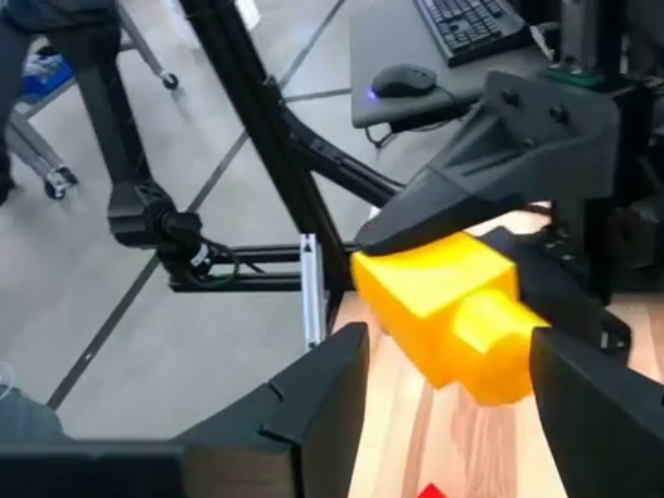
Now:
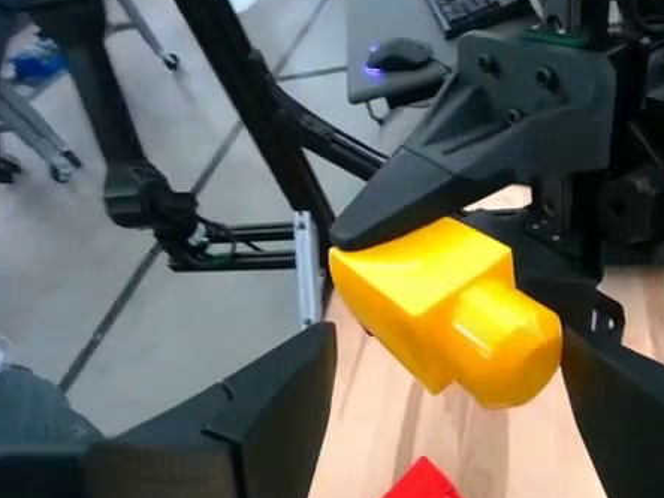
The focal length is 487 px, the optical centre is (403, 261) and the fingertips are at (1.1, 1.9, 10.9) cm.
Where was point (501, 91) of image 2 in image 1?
[519, 122]
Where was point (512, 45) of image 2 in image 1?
[531, 82]
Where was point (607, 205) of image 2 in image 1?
[618, 231]
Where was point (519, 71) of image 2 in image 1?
[536, 105]
